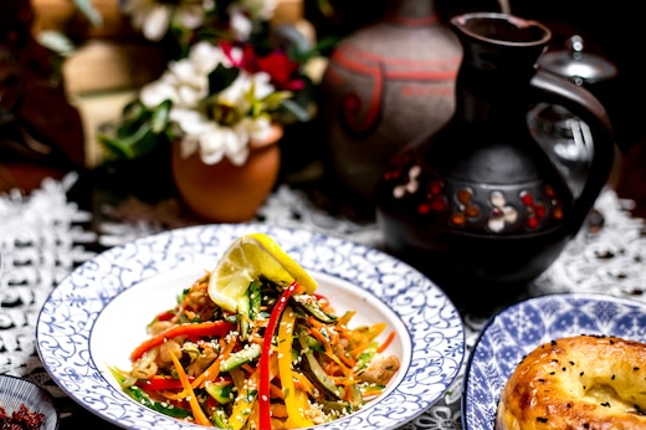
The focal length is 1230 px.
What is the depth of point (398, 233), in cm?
84.7
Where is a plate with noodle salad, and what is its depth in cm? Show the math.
Position in the image: (219, 354)
Endpoints: (36, 332), (461, 347)
Span in the image = √((461 - 36)² + (347 - 332)²) = 425 px
True span ≈ 25.4 cm
Distance = focal length · true span / span in the image = 1230 · 25.4 / 425 = 73.5 cm
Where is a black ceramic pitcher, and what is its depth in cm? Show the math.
Position in the image: (491, 169)
Endpoints: (456, 301), (533, 22)
Span in the image = √((533 - 456)² + (301 - 22)²) = 289 px
True span ≈ 19.0 cm
Distance = focal length · true span / span in the image = 1230 · 19.0 / 289 = 80.9 cm
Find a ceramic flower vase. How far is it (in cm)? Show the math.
Position in the image: (227, 182)
Endpoints: (179, 194), (278, 167)
Span in the image = √((278 - 179)² + (194 - 167)²) = 103 px
True span ≈ 7.9 cm
Distance = focal length · true span / span in the image = 1230 · 7.9 / 103 = 94.3 cm
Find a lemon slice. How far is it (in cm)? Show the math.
Position in the image: (252, 269)
Endpoints: (209, 280), (295, 261)
Span in the image = √((295 - 209)² + (280 - 261)²) = 88 px
True span ≈ 5.3 cm
Distance = focal length · true span / span in the image = 1230 · 5.3 / 88 = 74.1 cm
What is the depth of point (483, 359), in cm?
73.1
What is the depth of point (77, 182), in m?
1.020
